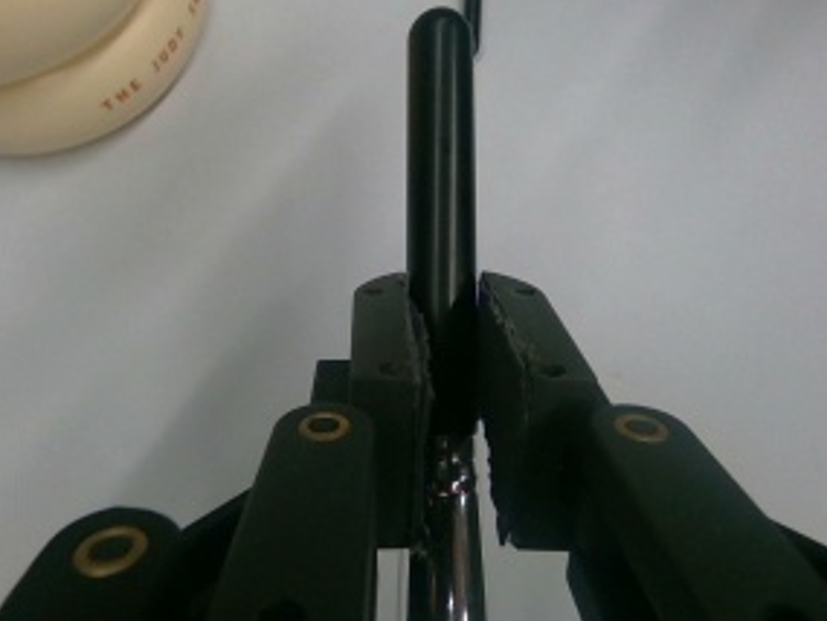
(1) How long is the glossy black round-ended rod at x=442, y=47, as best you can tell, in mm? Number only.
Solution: 61
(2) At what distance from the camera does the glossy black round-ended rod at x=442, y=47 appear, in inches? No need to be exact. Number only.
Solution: 4
